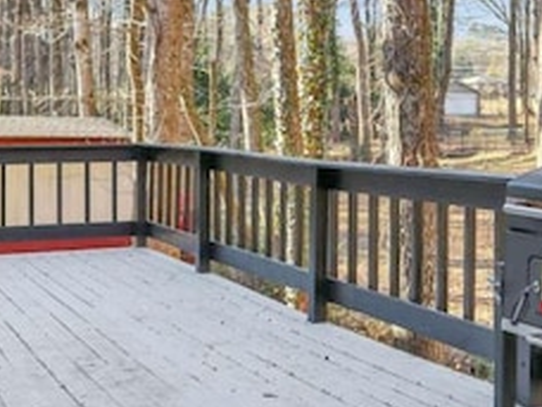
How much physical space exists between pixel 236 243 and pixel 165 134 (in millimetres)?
3322

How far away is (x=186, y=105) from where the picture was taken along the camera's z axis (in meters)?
10.5

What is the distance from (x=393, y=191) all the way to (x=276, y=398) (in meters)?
1.26

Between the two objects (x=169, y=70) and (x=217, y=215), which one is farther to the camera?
(x=169, y=70)

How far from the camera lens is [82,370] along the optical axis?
472 cm

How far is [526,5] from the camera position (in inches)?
786

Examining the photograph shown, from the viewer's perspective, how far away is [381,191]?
5.02 meters

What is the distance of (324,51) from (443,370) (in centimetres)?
568

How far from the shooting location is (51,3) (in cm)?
1996

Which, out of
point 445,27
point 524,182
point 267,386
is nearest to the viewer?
point 524,182

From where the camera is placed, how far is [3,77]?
82.5 feet

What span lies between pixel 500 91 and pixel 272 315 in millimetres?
19706

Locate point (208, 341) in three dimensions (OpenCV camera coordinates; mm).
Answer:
(-322, 715, 5257)

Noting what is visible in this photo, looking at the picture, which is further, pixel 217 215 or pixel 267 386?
pixel 217 215

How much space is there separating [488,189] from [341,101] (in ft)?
58.6

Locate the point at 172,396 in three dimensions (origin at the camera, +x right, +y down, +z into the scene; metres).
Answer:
(-0.41, 0.80, 4.25)

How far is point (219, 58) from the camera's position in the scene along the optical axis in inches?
751

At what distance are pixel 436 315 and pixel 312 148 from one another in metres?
5.26

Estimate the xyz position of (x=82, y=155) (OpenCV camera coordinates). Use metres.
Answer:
(-1.56, -0.40, 8.37)

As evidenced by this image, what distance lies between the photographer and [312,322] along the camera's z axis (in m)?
5.63

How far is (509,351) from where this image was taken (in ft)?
10.0

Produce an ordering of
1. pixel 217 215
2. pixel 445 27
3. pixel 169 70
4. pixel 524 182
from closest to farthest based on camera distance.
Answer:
pixel 524 182 → pixel 217 215 → pixel 169 70 → pixel 445 27

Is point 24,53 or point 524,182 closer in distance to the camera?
point 524,182
